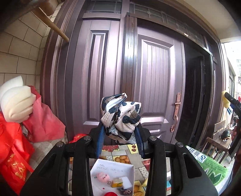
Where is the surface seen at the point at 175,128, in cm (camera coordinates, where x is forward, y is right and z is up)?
(111.7, 80.2, -42.9)

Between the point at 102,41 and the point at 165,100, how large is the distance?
98.1cm

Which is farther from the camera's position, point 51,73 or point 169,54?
point 169,54

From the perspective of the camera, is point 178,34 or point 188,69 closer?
point 178,34

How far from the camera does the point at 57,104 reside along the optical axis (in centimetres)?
68.9

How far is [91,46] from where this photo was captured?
0.823m

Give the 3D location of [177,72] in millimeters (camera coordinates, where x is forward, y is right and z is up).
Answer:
(1004, 754, 340)

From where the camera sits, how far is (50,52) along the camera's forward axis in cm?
57.5

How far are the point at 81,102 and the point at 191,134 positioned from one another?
7.046 feet

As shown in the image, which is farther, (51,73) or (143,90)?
(143,90)

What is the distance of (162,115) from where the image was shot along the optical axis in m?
1.065

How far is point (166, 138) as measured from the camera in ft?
3.722

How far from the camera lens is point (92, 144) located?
0.235 feet

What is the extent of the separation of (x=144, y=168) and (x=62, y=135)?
65.1cm

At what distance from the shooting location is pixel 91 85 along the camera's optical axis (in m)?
0.888

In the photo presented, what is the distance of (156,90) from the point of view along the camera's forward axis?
1.001m

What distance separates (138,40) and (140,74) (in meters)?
0.405
